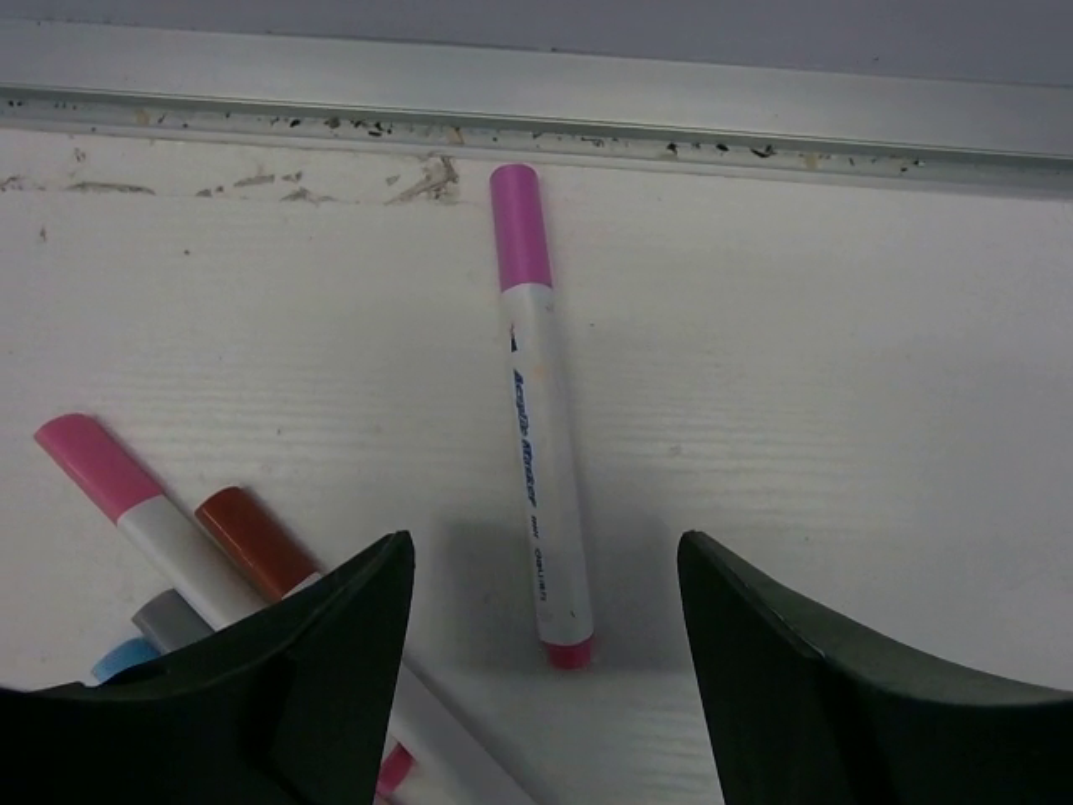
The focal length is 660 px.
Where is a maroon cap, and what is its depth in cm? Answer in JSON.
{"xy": [252, 539], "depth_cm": 15.7}
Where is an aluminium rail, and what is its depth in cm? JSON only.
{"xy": [537, 93], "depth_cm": 17.0}
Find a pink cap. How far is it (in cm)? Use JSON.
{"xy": [98, 465], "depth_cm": 15.8}
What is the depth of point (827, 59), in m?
0.166
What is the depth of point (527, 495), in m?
0.160
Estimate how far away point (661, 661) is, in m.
0.164
